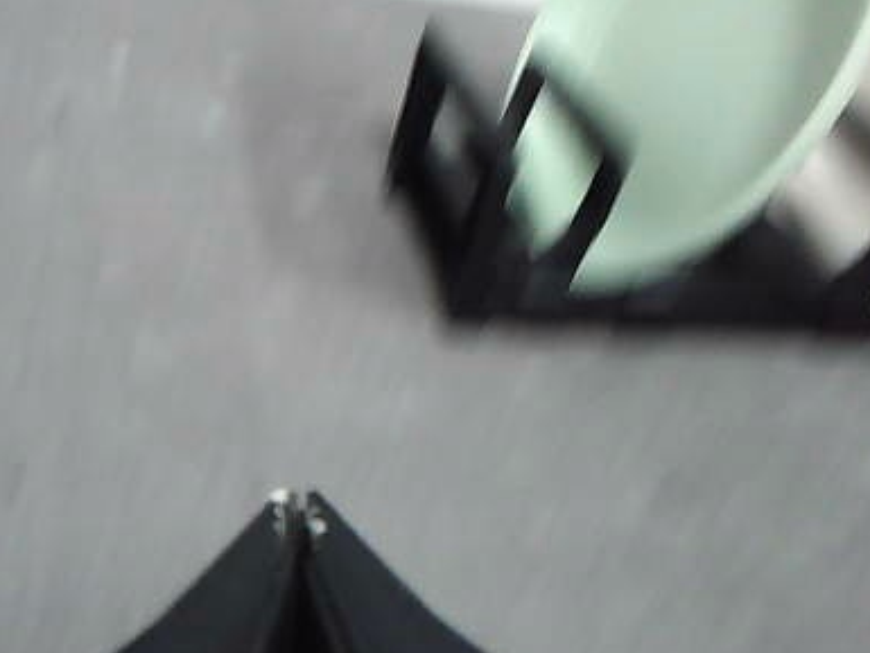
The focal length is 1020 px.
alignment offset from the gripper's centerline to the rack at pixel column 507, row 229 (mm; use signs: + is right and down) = 83, 37
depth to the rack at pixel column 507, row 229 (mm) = 405
